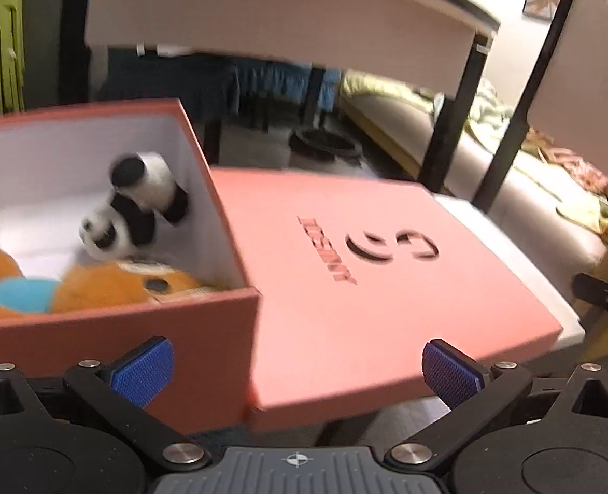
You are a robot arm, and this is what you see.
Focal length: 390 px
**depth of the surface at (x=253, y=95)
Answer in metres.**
1.905

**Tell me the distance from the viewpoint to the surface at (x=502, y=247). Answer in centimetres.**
55.0

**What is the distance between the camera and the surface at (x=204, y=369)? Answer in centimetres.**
17.8

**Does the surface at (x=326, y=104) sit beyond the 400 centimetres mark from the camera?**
No.

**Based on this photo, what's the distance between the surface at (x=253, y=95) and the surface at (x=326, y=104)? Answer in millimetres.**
398

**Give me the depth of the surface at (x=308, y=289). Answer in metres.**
0.307

